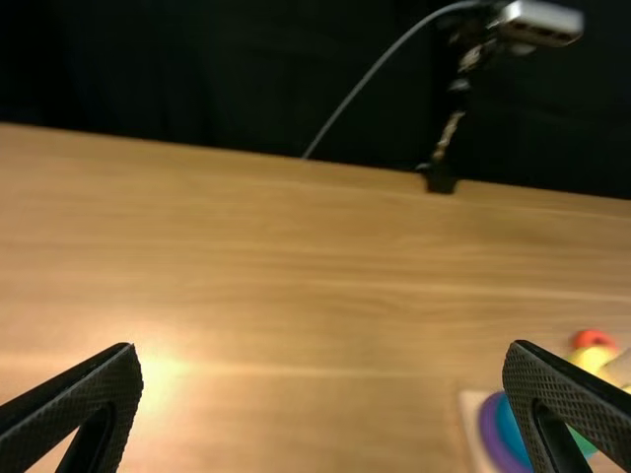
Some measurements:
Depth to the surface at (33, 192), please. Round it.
Around 46 centimeters.
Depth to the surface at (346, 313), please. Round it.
Around 42 centimeters.
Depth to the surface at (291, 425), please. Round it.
Around 33 centimeters.
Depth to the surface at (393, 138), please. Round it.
Around 74 centimeters.
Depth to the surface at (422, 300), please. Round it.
Around 45 centimeters.
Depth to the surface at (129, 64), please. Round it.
Around 65 centimeters.
